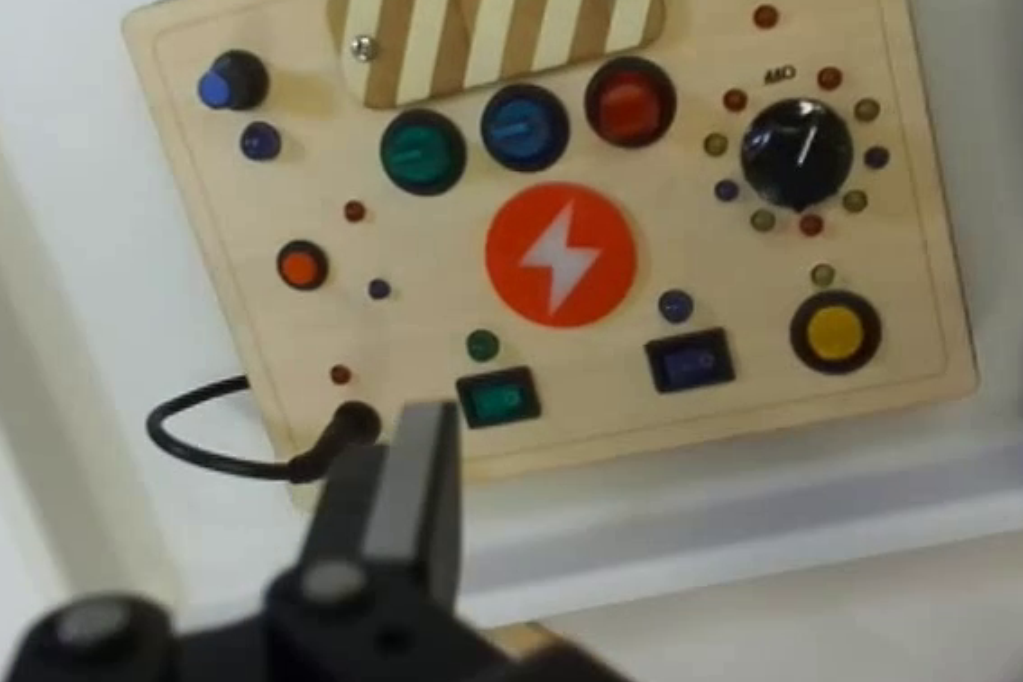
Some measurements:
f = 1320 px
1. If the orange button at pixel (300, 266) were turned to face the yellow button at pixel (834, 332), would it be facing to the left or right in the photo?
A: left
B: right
B
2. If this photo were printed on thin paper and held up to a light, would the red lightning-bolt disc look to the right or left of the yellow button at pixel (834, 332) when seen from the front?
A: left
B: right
A
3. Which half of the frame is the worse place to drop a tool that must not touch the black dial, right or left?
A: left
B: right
B
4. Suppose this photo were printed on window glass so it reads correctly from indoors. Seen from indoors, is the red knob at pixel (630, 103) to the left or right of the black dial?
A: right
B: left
B
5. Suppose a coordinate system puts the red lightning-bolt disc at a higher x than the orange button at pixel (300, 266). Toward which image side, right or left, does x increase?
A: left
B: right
B
